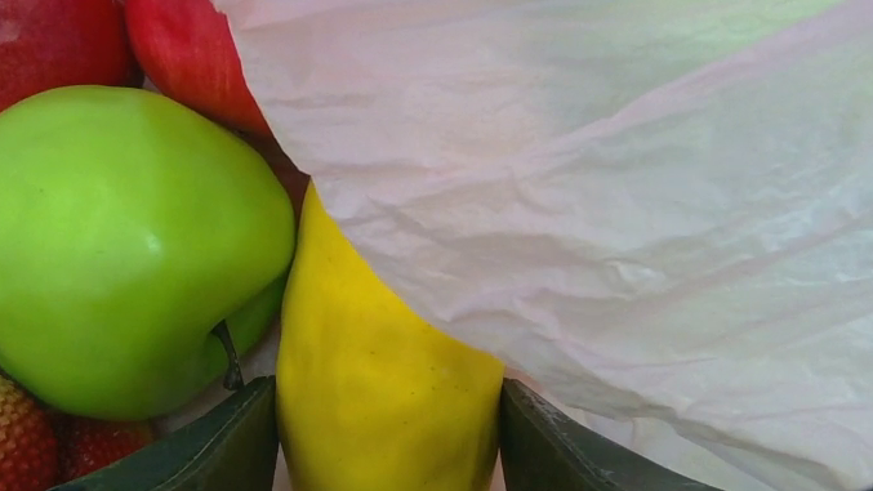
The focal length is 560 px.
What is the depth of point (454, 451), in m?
0.12
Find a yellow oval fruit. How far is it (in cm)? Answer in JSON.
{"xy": [383, 407], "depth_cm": 11.3}
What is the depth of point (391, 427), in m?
0.11
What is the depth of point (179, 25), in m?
0.13
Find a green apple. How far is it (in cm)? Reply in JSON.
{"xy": [99, 240], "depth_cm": 10.9}
